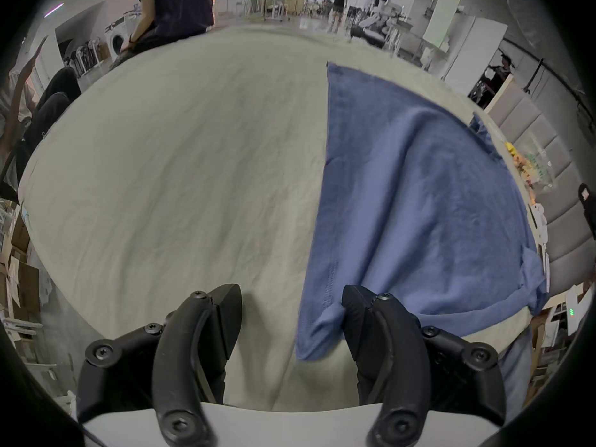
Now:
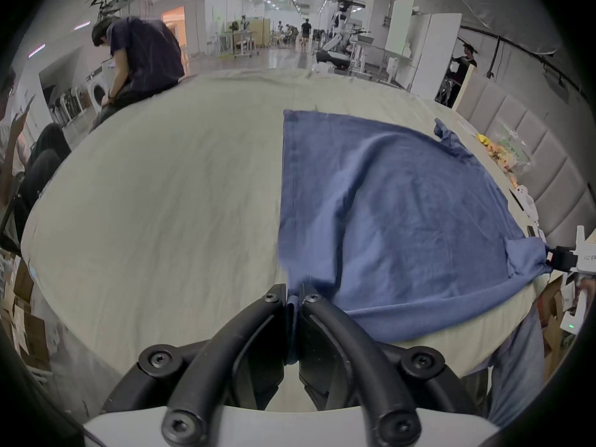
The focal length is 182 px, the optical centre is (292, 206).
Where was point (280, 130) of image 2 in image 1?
[324, 78]
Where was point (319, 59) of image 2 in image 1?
[353, 34]
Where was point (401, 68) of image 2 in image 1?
[436, 61]
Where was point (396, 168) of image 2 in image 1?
[440, 142]
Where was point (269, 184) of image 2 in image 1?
[315, 121]
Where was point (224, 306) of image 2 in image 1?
[249, 253]
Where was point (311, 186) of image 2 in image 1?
[361, 133]
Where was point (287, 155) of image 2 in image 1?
[334, 100]
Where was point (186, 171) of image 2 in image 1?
[216, 98]
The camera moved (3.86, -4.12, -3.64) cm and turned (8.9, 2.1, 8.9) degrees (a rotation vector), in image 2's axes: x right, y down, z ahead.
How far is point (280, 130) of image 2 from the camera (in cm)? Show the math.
In image 1: (324, 78)
Lens distortion: too large to triangulate
Depth by eye ≈ 34.6 cm
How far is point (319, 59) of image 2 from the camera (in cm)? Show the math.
In image 1: (353, 34)
Lens distortion: too large to triangulate
Depth by eye ≈ 285.5 cm
